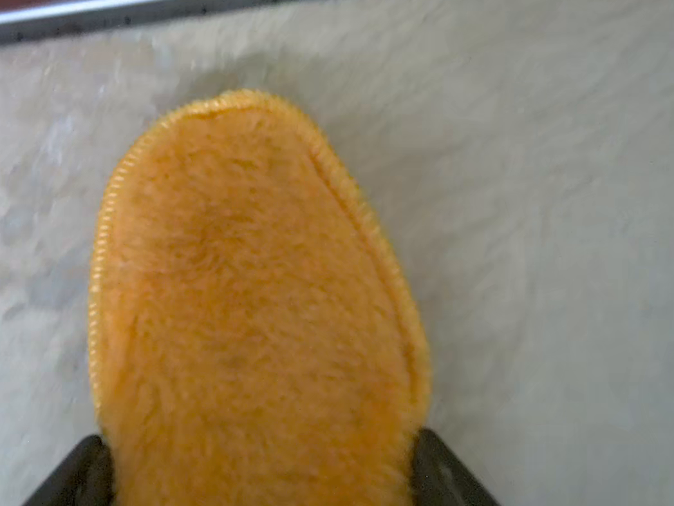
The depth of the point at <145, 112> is 9.9 cm.
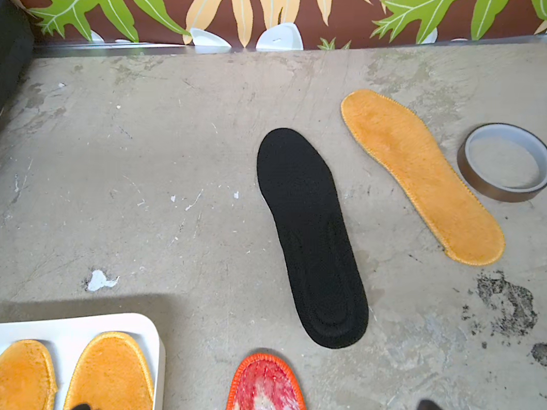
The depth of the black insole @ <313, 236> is 35.0 cm.
